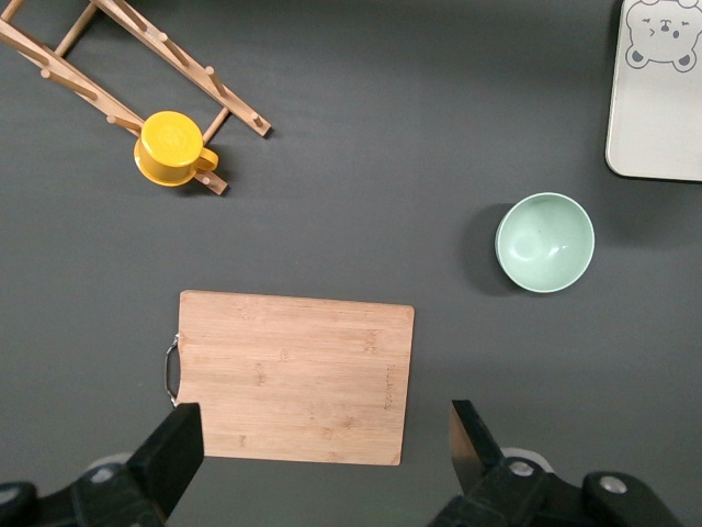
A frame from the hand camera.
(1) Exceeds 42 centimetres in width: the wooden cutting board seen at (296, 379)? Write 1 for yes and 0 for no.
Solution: 0
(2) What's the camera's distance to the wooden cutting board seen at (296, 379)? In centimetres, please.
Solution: roughly 61.4 centimetres
